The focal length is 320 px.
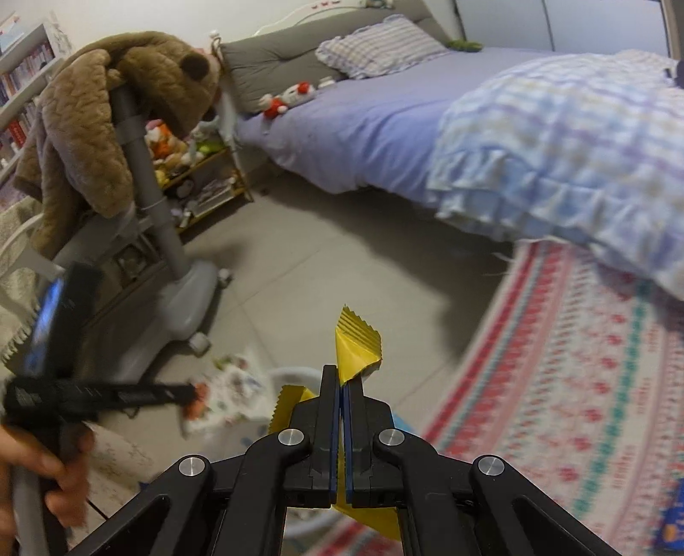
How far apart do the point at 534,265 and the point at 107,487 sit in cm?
81.5

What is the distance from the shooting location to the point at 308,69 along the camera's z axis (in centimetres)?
125.3

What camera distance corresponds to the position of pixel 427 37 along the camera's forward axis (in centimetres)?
131.4

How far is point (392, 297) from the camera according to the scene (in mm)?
811

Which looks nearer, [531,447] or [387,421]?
[387,421]

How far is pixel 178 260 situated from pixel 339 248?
529 millimetres

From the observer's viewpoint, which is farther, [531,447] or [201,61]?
[201,61]

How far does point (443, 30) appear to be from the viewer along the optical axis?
1498 millimetres

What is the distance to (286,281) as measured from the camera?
97.6 cm

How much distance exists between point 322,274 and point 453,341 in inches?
17.25

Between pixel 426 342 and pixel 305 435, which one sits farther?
pixel 426 342

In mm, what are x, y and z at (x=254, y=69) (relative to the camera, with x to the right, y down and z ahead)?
(-423, -1028, 1192)

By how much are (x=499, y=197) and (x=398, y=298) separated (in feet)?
1.54

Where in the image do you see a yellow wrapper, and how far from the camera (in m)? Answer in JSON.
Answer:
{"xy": [357, 349], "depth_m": 0.100}

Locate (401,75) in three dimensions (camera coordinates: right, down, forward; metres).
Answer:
(0.217, -0.817, 1.014)

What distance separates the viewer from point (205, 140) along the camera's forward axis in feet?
4.16

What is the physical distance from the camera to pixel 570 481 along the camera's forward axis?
0.529 feet

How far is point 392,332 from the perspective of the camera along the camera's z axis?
741 millimetres
